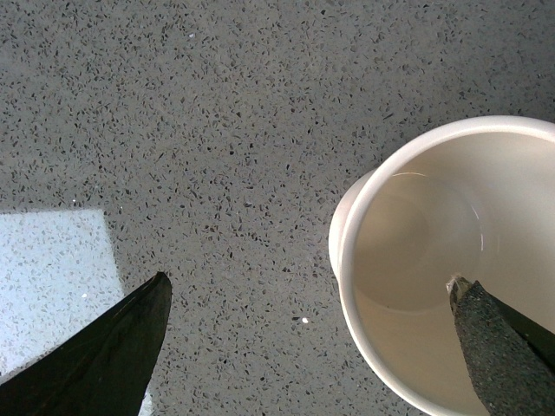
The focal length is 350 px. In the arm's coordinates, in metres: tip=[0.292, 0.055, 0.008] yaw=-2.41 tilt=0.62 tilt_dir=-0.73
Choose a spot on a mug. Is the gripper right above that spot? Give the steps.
Mug: at (461, 201)
Going straight down, the gripper lands at: (302, 267)
Error right in the picture ≈ 0.082 m
Error up in the picture ≈ 0.037 m
Picture right, in the arm's axes = (cos(yaw), sin(yaw)) = (cos(-2.41), sin(-2.41)) = (-0.744, -0.668)
Picture up, in the arm's axes = (-sin(yaw), cos(yaw)) = (0.668, -0.744)
Move = error right · picture right + error up · picture up = 0.082 · (-0.744, -0.668) + 0.037 · (0.668, -0.744) = (-0.036, -0.082) m
Goal = tip + move = (0.292, 0.055) + (-0.036, -0.082) = (0.256, -0.027) m
Length of the move = √((-0.036)² + (-0.082)²) = 0.090 m
Lined up (within 0.02 m)? 0.090 ≥ 0.02, so no
